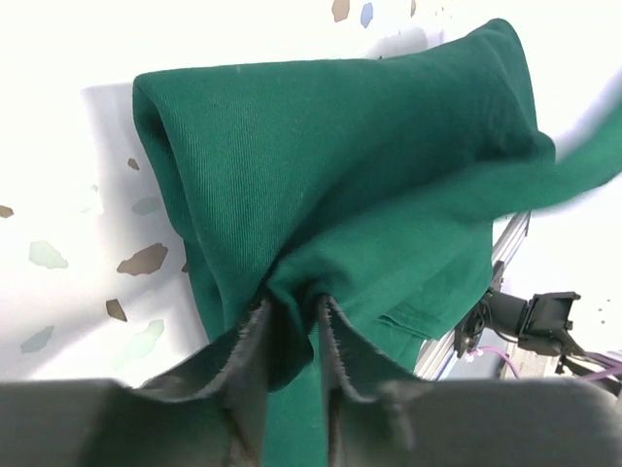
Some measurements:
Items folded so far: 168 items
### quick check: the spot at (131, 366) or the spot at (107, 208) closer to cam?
the spot at (107, 208)

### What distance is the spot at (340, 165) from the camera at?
about 16cm

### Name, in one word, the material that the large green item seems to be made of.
Fabric

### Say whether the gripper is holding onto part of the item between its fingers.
Yes, it is.

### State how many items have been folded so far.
So far, 168 items have been folded.

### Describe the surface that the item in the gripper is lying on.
A white surface with scattered speckles

